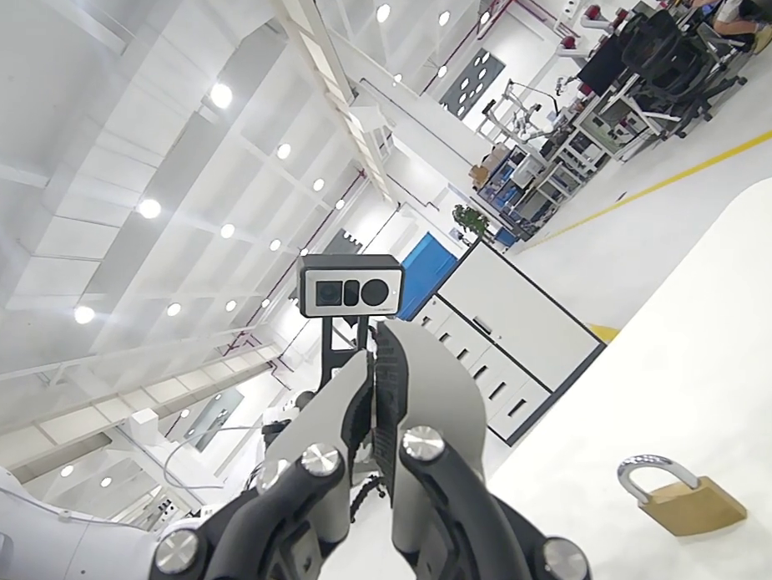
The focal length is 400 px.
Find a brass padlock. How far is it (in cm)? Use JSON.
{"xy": [693, 506], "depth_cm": 21.8}
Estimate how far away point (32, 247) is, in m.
3.00
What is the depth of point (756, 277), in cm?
32.2
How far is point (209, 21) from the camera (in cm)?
307.8
